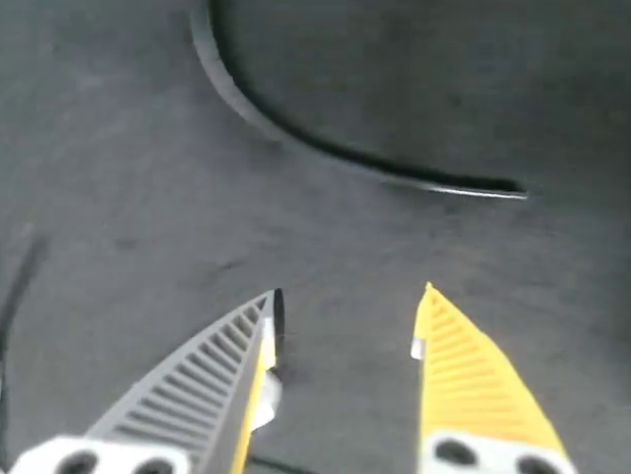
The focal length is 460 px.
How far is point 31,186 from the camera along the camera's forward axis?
0.182 m

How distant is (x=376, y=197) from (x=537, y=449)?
0.099 meters

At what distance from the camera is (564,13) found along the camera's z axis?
5.18 inches

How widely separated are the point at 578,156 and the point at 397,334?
0.086 meters

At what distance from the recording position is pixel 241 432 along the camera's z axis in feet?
0.307

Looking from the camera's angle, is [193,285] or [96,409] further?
[96,409]

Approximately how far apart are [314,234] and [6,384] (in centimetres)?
17.9

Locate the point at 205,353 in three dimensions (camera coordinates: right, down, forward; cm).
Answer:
(-2.4, 2.5, 10.0)

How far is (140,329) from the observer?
0.653 feet

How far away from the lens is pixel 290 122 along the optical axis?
0.156 meters

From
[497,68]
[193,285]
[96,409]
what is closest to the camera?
[497,68]

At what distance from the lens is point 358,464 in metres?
0.205

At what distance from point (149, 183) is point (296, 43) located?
0.074 metres

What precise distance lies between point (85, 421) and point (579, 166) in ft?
0.780

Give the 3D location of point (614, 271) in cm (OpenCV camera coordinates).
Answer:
(9.8, 1.1, 15.5)

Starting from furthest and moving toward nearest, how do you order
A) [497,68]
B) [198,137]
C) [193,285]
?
[193,285], [198,137], [497,68]

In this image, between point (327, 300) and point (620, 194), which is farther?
point (327, 300)

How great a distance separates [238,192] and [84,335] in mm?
103

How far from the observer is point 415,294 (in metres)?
0.171

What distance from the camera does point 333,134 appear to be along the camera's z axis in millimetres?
155

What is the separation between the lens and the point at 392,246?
16.6 cm

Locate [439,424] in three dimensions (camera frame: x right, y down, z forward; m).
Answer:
(0.022, 0.033, 0.083)

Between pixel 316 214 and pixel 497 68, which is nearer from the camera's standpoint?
pixel 497 68
